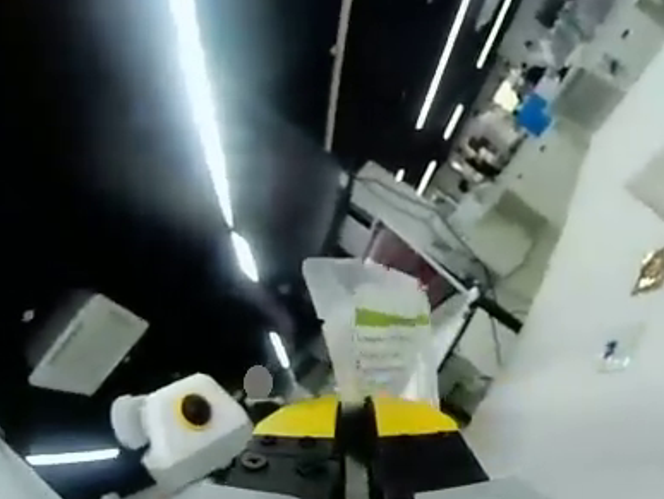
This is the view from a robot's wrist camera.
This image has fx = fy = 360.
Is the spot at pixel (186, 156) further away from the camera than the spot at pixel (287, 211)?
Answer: yes
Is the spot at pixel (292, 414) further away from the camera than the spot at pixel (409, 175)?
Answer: no
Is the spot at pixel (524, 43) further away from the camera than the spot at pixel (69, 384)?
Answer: yes
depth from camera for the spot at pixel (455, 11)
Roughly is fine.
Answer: 3.7 meters
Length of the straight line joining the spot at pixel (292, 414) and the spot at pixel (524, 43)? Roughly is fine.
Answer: 5.6 meters
